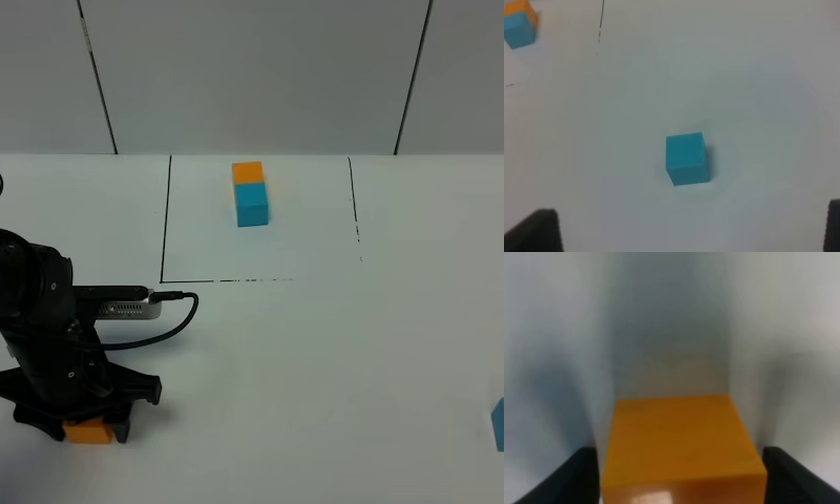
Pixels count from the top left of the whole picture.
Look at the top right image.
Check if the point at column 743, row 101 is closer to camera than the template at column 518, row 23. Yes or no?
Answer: Yes
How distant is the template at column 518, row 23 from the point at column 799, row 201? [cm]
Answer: Roughly 49.3 cm
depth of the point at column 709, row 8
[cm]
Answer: Roughly 57.8 cm
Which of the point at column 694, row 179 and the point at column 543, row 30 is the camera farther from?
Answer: The point at column 543, row 30
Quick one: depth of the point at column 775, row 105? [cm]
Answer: Roughly 43.8 cm
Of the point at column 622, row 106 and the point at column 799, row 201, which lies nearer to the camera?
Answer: The point at column 799, row 201
